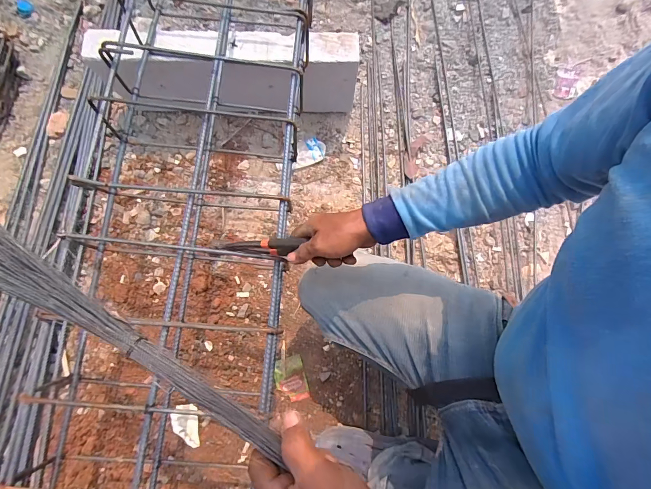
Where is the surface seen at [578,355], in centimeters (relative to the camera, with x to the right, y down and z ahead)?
(17.5, 7.7, 23.7)

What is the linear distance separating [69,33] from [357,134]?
0.90 meters

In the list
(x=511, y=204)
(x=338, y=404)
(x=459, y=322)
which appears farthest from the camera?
(x=338, y=404)

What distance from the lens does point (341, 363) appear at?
2.489ft

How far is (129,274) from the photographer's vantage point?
0.80 meters

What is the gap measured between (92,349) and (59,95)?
70.6 centimetres

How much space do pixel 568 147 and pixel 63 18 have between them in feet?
4.46

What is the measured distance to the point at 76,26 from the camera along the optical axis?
1007 millimetres

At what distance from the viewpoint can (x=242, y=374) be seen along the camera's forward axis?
2.392 ft

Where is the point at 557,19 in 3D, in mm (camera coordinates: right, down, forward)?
(682, -659, 1003)

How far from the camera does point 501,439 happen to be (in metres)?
0.39

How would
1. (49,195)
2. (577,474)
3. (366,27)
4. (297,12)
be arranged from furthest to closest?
(366,27), (49,195), (297,12), (577,474)

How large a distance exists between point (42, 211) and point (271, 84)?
65.1cm

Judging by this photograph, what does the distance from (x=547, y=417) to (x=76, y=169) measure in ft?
3.56

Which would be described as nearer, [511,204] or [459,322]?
[511,204]

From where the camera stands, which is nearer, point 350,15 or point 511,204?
point 511,204

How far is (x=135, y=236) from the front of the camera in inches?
32.58

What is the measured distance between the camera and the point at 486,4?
3.363 feet

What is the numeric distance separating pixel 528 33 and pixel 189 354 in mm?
1254

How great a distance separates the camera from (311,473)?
0.24m

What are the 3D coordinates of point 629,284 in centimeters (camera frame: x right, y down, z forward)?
(17.3, 2.3, 19.4)

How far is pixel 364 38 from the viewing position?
0.99 metres

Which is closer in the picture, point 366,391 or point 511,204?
point 511,204
